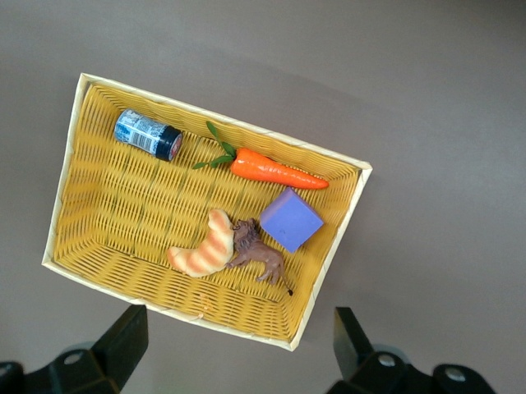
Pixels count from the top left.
How far sideways must you move the gripper to be aligned with the brown basket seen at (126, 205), in centimetres? A rough figure will do.
20 centimetres left
How far in the gripper's pointing direction does the brown basket lie beyond the fingertips, in centimetres? A rough figure will do.
roughly 33 centimetres
The brown basket: how far above or below the gripper axis, as the wrist camera sees it, in centimetres? A rough figure will do.
1 centimetre up
